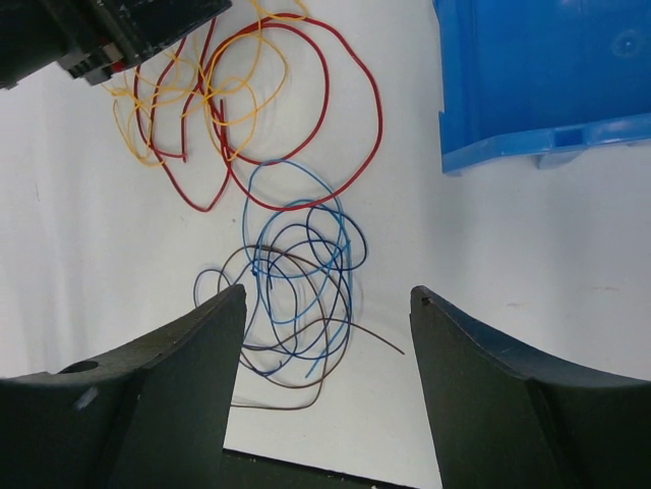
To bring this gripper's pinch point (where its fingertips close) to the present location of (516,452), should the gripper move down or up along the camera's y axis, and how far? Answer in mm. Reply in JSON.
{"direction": "down", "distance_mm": 18}

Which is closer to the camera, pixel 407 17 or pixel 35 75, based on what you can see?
pixel 407 17

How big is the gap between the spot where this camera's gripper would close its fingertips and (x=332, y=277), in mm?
211

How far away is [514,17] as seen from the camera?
279mm

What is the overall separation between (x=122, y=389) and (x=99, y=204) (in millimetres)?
500

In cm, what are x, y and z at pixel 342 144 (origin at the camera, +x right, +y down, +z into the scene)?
(1.1, -8.9, 34.6)

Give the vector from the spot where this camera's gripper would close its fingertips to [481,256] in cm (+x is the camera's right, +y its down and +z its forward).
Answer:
(11.8, -1.0, 15.6)

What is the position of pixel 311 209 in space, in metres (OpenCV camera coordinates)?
(-0.017, -0.034, 0.361)

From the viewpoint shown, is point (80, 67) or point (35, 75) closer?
point (80, 67)

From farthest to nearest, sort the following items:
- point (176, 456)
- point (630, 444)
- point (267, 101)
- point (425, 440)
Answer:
point (267, 101), point (425, 440), point (176, 456), point (630, 444)

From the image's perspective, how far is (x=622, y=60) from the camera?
25.6 centimetres

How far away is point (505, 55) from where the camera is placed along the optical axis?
0.28m

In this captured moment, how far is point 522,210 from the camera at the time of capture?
0.953 feet

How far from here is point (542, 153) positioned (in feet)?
0.62

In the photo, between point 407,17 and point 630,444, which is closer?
point 630,444

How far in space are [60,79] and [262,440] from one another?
1.647ft

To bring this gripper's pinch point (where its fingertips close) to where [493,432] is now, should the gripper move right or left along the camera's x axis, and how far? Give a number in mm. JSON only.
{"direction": "right", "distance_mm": 32}

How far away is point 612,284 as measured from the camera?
10.64 inches

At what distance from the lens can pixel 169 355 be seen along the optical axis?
0.269 ft

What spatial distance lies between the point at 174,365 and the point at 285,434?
0.36 metres

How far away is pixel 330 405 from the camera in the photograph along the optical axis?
37.4 centimetres

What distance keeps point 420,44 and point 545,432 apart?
0.32 metres

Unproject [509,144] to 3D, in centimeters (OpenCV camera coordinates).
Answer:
(8.7, -5.0, 19.1)

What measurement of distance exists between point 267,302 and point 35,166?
0.40 meters

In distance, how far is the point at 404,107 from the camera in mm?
321

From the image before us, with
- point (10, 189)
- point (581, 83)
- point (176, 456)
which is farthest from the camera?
point (10, 189)

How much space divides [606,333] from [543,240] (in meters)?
0.08
